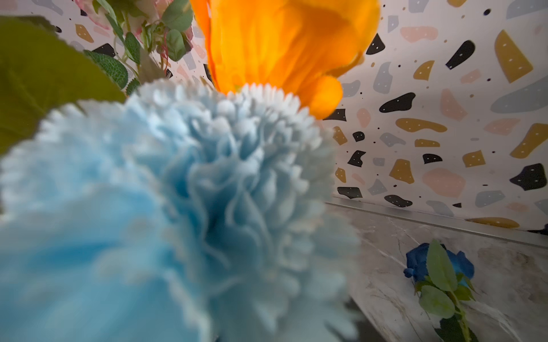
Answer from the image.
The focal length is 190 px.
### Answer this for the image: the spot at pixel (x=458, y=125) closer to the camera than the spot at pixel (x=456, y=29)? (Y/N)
N.

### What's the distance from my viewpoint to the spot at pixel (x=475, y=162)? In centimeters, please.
29.7

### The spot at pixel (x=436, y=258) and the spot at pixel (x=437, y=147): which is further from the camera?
spot at pixel (x=437, y=147)

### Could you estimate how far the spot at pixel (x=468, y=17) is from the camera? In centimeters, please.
22.2

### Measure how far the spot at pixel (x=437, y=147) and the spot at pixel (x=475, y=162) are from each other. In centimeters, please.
5.2

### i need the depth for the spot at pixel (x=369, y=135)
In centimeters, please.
36.6

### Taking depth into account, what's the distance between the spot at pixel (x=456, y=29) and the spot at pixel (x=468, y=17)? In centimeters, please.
1.2

